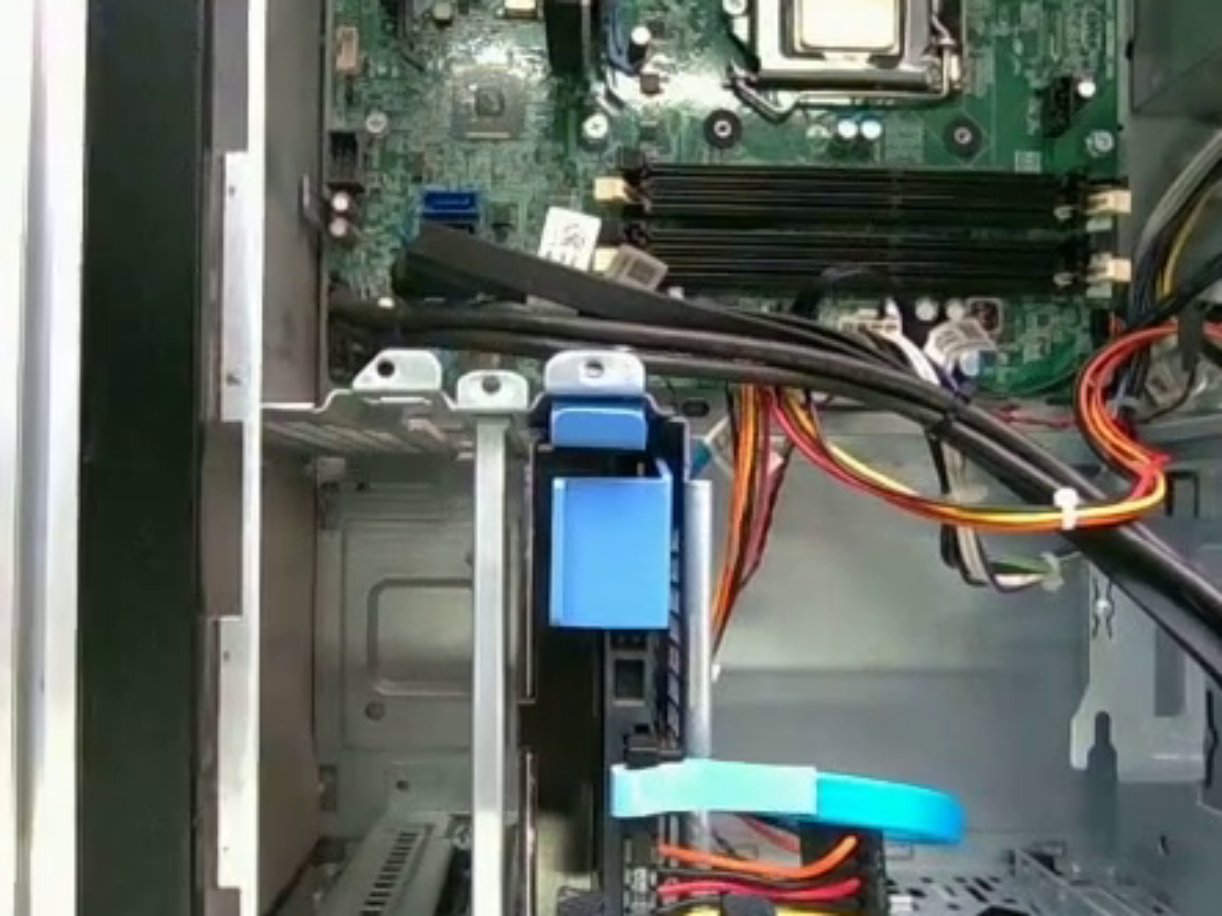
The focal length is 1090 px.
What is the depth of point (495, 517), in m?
0.194
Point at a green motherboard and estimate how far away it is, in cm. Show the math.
Pixel: (445, 95)
Endpoints: (329, 66), (1118, 66)
Size in the image = 1118 - 329 = 789 px
Physical size ≈ 24.7 cm
Distance = focal length · physical size / size in the image = 1090 · 24.7 / 789 = 34.1 cm
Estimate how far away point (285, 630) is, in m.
0.301
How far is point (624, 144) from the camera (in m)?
0.331
